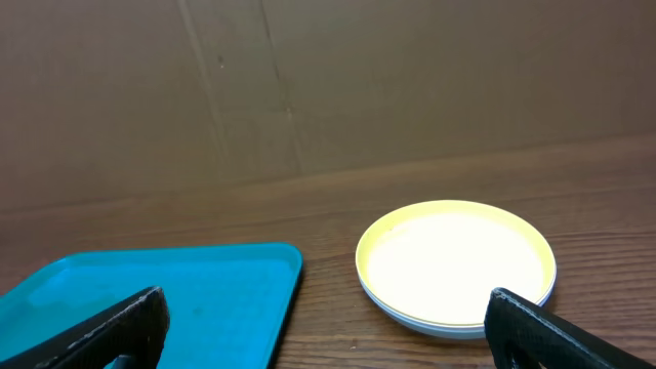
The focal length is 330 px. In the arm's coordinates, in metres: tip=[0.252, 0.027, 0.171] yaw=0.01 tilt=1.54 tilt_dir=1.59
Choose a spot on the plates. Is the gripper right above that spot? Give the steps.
Plates: pixel (456, 265)
Spot straight below the gripper: below the picture
Error right in the picture ~ 0.103 m
Error up in the picture ~ 0.202 m
Picture right, in the arm's axes = (cos(yaw), sin(yaw)) = (cos(0.01), sin(0.01)) = (1.000, 0.010)
Picture up, in the arm's axes = (-sin(yaw), cos(yaw)) = (-0.010, 1.000)
Move = error right * picture right + error up * picture up = 0.103 * (1.000, 0.010) + 0.202 * (-0.010, 1.000) = (0.101, 0.203) m
New position = tip + move = (0.252, 0.027) + (0.101, 0.203) = (0.353, 0.230) m
Distance to move = sqrt(0.101**2 + 0.203**2) = 0.227 m
Lined up (within 0.02 m)? 0.227 >= 0.02, so no
